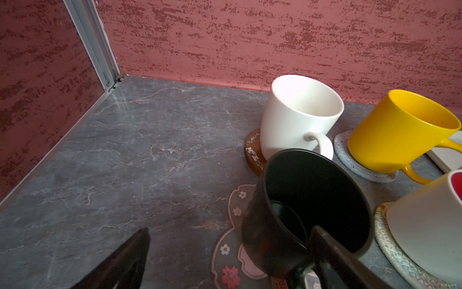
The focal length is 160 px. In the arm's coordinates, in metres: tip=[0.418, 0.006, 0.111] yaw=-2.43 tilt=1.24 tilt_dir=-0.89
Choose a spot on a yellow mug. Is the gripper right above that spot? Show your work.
Yellow mug: at (409, 124)
Going straight down, the gripper lands at: (218, 270)
Offset right in the image: about 0.228 m
Offset up in the image: about 0.125 m
Image right, in the arm's axes = (cos(yaw), sin(yaw)) = (cos(-2.43), sin(-2.43)) = (-0.757, -0.653)
Image up, in the arm's axes = (-sin(yaw), cos(yaw)) = (0.653, -0.757)
Move = offset right * image right + offset up * image up = 0.228 * (-0.757, -0.653) + 0.125 * (0.653, -0.757) = (-0.091, -0.244) m
Target = tip + move = (0.418, 0.006) + (-0.091, -0.244) = (0.327, -0.238) m
Length of the move = sqrt((-0.091)^2 + (-0.244)^2) = 0.260 m
Lined up (within 0.02 m)? 0.260 >= 0.02, so no
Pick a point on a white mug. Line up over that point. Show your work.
White mug: at (300, 128)
Going straight down, the gripper lands at: (218, 270)
Offset right in the image: about 0.077 m
Offset up in the image: about 0.100 m
Image right, in the arm's axes = (cos(yaw), sin(yaw)) = (cos(-2.43), sin(-2.43)) = (-0.757, -0.653)
Image up, in the arm's axes = (-sin(yaw), cos(yaw)) = (0.653, -0.757)
Move = offset right * image right + offset up * image up = 0.077 * (-0.757, -0.653) + 0.100 * (0.653, -0.757) = (0.007, -0.126) m
Target = tip + move = (0.418, 0.006) + (0.007, -0.126) = (0.425, -0.120) m
Length of the move = sqrt(0.007^2 + (-0.126)^2) = 0.126 m
Lined up already (within 0.02 m)? 0.126 >= 0.02, so no
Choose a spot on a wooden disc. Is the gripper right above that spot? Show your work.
Wooden disc: at (255, 160)
Going straight down, the gripper lands at: (218, 270)
Offset right in the image: about 0.052 m
Offset up in the image: about 0.127 m
Image right, in the arm's axes = (cos(yaw), sin(yaw)) = (cos(-2.43), sin(-2.43)) = (-0.757, -0.653)
Image up, in the arm's axes = (-sin(yaw), cos(yaw)) = (0.653, -0.757)
Move = offset right * image right + offset up * image up = 0.052 * (-0.757, -0.653) + 0.127 * (0.653, -0.757) = (0.044, -0.130) m
Target = tip + move = (0.418, 0.006) + (0.044, -0.130) = (0.462, -0.124) m
Length of the move = sqrt(0.044^2 + (-0.130)^2) = 0.137 m
Lined up (within 0.02 m)? 0.137 >= 0.02, so no
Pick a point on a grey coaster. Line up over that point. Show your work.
Grey coaster: at (376, 177)
Going straight down, the gripper lands at: (218, 270)
Offset right in the image: about 0.250 m
Offset up in the image: about 0.115 m
Image right, in the arm's axes = (cos(yaw), sin(yaw)) = (cos(-2.43), sin(-2.43)) = (-0.757, -0.653)
Image up, in the arm's axes = (-sin(yaw), cos(yaw)) = (0.653, -0.757)
Move = offset right * image right + offset up * image up = 0.250 * (-0.757, -0.653) + 0.115 * (0.653, -0.757) = (-0.114, -0.250) m
Target = tip + move = (0.418, 0.006) + (-0.114, -0.250) = (0.304, -0.244) m
Length of the move = sqrt((-0.114)^2 + (-0.250)^2) = 0.275 m
Lined up already (within 0.02 m)? 0.275 >= 0.02, so no
